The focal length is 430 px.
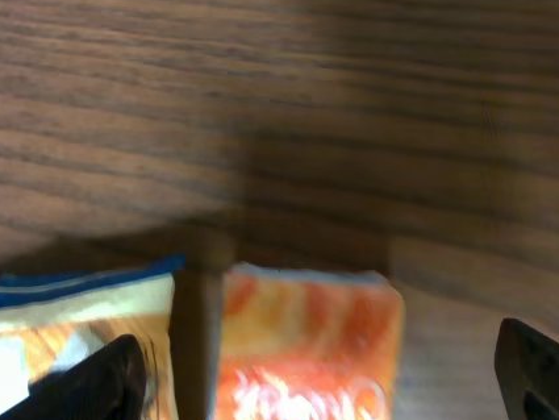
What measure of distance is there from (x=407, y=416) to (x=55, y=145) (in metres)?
0.15

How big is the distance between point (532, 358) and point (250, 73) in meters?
0.12

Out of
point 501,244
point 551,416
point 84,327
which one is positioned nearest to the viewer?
point 551,416

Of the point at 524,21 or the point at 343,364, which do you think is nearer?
the point at 343,364

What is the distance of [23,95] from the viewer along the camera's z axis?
6.22 inches

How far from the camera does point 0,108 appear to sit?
15.9cm

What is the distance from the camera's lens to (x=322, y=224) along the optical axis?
0.476 ft

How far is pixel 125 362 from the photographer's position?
0.10m

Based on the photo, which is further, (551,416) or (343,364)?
(343,364)

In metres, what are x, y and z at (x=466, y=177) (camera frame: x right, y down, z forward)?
(0.064, -0.011, 0.141)

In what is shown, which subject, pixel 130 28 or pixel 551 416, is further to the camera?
pixel 130 28

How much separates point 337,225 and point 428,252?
0.03 meters

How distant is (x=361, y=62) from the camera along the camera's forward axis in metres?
0.15

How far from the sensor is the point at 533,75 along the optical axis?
0.14 meters

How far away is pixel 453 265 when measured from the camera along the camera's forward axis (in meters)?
0.14

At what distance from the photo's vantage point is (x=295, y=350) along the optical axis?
4.51 inches

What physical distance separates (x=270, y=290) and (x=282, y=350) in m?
0.02

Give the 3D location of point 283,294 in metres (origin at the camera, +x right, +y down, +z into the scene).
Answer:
(0.001, 0.023, 0.118)

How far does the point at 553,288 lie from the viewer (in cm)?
13.6

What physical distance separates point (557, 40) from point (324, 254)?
0.358ft

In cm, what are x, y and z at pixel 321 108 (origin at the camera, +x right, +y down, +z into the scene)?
(1.5, -3.5, 14.7)

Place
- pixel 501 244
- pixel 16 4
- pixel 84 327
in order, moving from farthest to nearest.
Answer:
pixel 16 4, pixel 501 244, pixel 84 327

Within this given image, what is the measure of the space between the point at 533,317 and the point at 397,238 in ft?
0.17
